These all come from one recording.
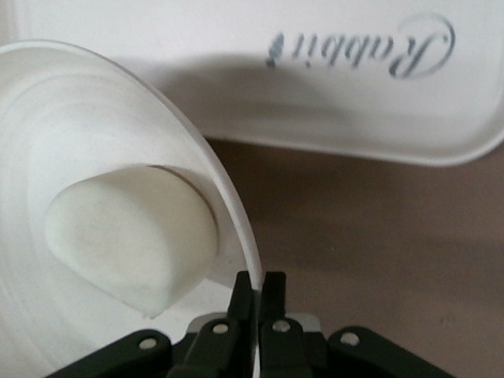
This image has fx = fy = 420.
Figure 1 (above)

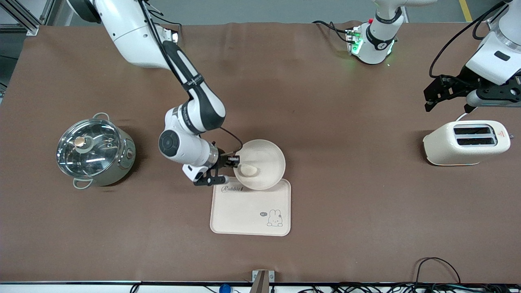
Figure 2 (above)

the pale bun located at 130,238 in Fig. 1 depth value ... 6.1 inches
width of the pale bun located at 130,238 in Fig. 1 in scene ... 2.5 inches
